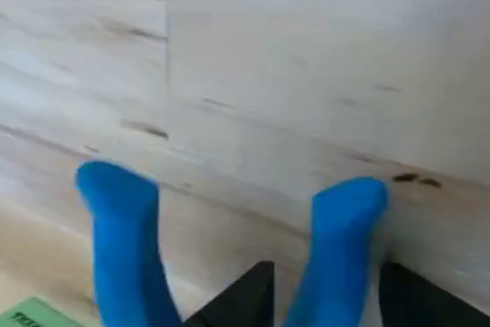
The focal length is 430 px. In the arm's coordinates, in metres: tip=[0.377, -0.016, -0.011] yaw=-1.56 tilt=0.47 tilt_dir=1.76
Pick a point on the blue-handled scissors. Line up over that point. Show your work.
Blue-handled scissors: at (319, 296)
Going straight down, the gripper lands at: (328, 279)
Error right in the picture: about 0.002 m
Error up in the picture: about 0.003 m
Picture right, in the arm's axes = (cos(yaw), sin(yaw)) = (cos(-1.56), sin(-1.56)) = (0.011, -1.000)
Picture up, in the arm's axes = (-sin(yaw), cos(yaw)) = (1.000, 0.011)
Move = error right * picture right + error up * picture up = 0.002 * (0.011, -1.000) + 0.003 * (1.000, 0.011) = (0.003, -0.002) m
New position = tip + move = (0.377, -0.016) + (0.003, -0.002) = (0.380, -0.018) m
Distance to move = sqrt(0.003^2 + (-0.002)^2) = 0.004 m
Already lined up (within 0.02 m)? 0.004 < 0.02, so yes
